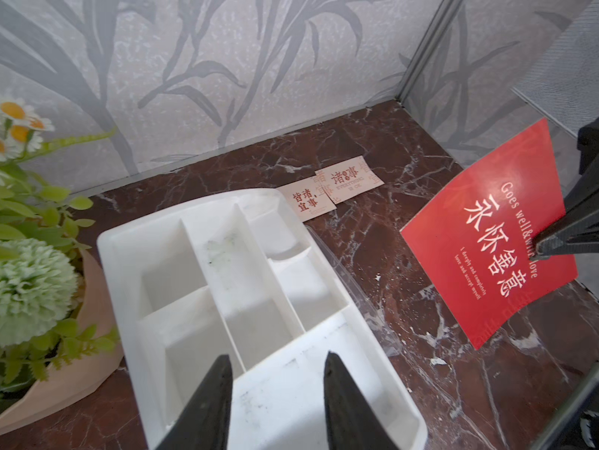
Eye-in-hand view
| the red card at (470,235) forward distance from tips along the gripper's pointing direction (mm) | 82 |
| the organiser at (223,280) forward distance from tips along the gripper's pointing direction (mm) | 133 |
| the organiser at (223,280) L/R of the fingertips | left |
